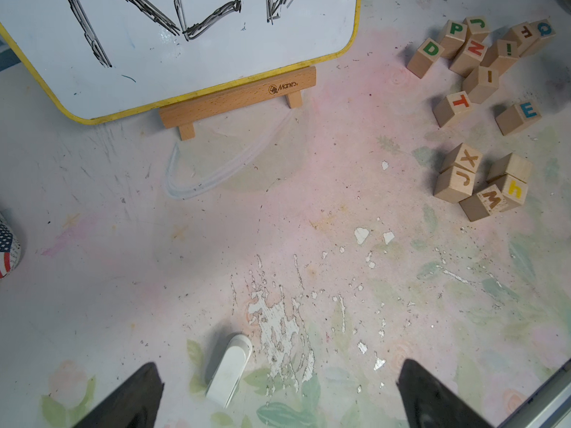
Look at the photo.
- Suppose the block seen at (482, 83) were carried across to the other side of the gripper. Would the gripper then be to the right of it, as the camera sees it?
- yes
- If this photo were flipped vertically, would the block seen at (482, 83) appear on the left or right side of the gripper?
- right
